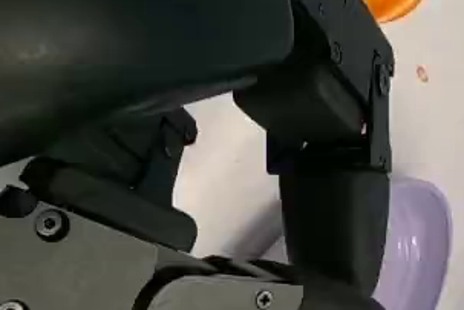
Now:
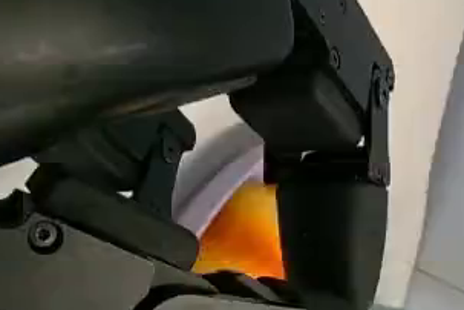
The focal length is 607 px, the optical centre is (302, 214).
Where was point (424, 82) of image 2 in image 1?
out of view
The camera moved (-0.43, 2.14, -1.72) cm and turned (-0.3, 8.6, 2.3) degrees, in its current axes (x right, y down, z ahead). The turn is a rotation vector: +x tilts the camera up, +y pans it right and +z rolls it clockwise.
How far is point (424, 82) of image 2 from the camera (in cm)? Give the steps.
Match in image 1: out of view, so can't triangulate
Depth by eye ~ 48.4 cm
